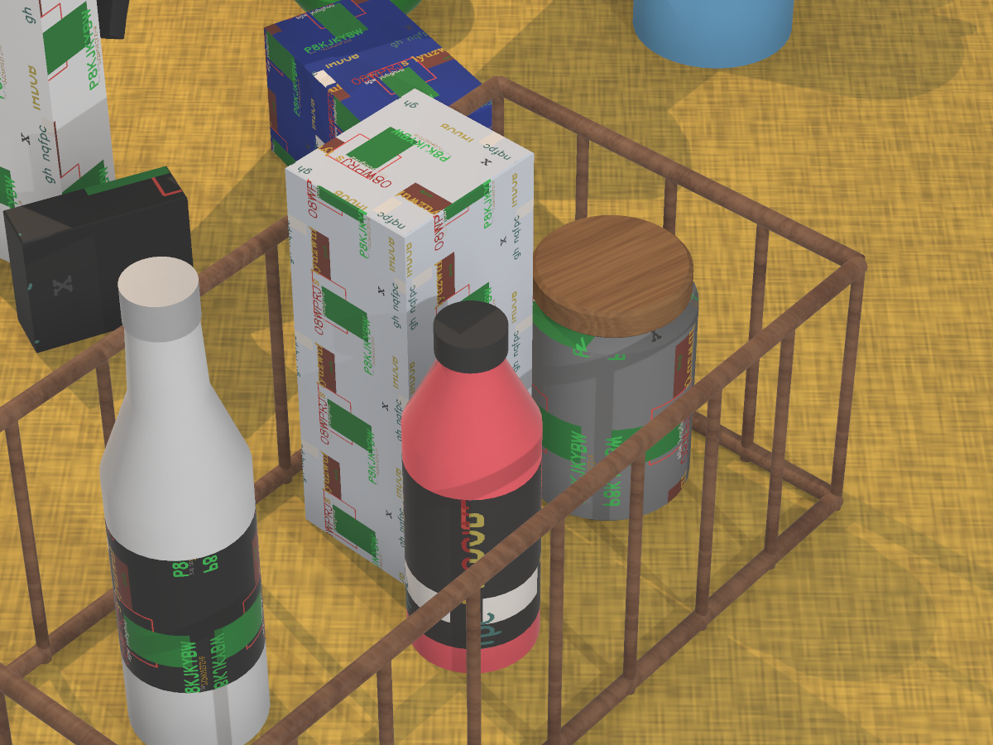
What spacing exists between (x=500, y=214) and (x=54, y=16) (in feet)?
0.891

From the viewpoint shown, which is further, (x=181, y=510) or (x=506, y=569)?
(x=506, y=569)

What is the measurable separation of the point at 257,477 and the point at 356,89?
215 mm

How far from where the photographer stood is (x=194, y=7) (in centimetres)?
165.6

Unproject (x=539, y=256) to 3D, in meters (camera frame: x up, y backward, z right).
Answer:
(0.051, -1.288, 0.019)

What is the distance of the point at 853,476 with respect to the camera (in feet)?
4.473

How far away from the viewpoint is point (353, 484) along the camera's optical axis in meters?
1.297

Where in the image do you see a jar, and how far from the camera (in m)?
(612, 354), 1.269 m

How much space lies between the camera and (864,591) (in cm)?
130.7

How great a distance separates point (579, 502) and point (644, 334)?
0.484 ft

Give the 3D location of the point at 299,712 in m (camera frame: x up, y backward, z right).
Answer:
(-0.121, -1.055, -0.070)

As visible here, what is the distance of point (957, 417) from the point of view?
1394 mm

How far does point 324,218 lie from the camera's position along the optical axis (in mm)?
1210

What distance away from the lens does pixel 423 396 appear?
1197mm

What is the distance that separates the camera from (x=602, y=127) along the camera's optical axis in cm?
132.3

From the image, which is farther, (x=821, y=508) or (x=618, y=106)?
(x=618, y=106)

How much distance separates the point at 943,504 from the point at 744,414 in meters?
0.099

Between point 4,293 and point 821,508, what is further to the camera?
point 4,293
